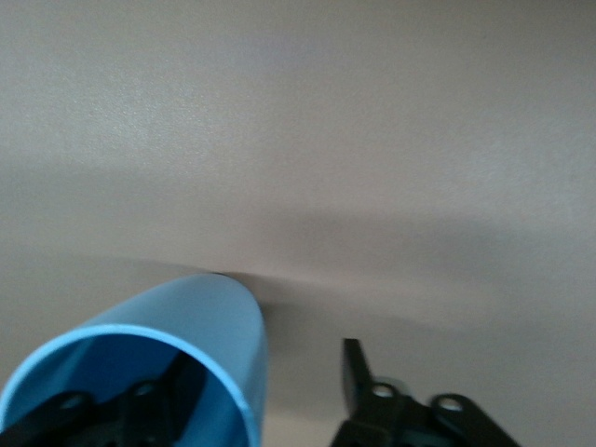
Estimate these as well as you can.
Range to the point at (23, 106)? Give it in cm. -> 19.0
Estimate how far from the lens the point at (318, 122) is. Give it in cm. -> 19.0
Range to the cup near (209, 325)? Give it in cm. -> 11.6
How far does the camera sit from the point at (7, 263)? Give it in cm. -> 20.1
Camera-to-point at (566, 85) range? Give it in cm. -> 18.6
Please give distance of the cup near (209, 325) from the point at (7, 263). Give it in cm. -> 16.0
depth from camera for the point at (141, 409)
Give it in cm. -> 10.4
